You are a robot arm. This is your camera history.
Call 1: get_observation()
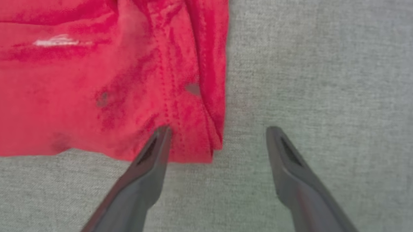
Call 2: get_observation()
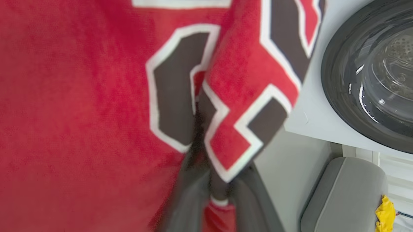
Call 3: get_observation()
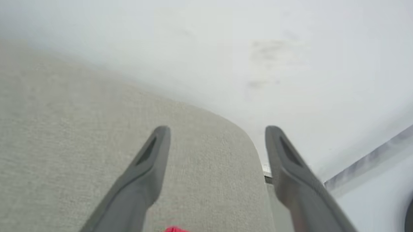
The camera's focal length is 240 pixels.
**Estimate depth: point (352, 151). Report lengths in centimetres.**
80.8 centimetres

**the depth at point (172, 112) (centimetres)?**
41.3 centimetres

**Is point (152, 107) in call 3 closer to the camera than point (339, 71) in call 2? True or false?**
true

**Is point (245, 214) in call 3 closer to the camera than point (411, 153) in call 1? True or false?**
false

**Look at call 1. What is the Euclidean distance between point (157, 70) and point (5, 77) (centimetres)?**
7.7 centimetres

